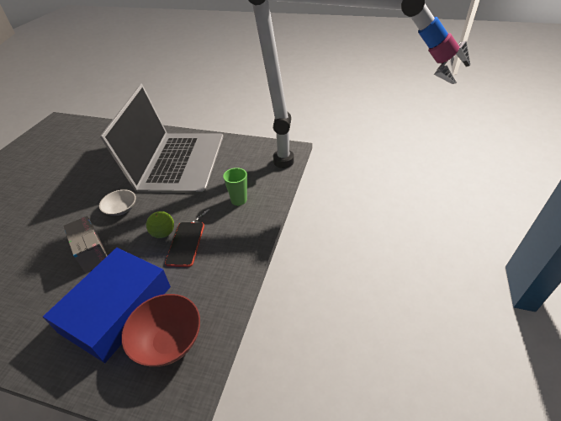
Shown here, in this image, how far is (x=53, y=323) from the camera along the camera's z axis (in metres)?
0.77

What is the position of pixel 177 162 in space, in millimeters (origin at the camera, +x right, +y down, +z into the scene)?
(-362, -166, 1269)

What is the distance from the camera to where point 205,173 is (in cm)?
122.2

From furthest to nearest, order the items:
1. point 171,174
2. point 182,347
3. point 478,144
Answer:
point 478,144 > point 171,174 > point 182,347

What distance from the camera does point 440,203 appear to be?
2.16 metres

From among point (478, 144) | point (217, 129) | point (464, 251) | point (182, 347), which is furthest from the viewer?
point (217, 129)

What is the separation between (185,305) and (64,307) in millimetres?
260

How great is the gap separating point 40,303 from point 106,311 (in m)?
0.24

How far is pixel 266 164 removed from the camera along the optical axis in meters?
1.26

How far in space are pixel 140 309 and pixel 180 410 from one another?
0.23 meters

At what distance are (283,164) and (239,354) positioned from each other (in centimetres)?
84.5

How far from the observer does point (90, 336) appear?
29.25 inches

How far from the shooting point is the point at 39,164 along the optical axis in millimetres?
1314

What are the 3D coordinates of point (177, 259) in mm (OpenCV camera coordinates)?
(-272, 130, 963)

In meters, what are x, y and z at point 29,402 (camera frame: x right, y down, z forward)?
(-0.994, 0.759, 1.428)

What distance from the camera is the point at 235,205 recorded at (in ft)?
3.67

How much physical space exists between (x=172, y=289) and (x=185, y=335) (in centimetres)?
13.8

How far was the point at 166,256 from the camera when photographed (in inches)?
38.37

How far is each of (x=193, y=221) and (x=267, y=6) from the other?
1.997ft

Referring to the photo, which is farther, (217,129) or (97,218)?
(217,129)

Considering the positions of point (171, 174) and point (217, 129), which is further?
point (217, 129)

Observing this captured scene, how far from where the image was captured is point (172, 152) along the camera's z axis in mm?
1313
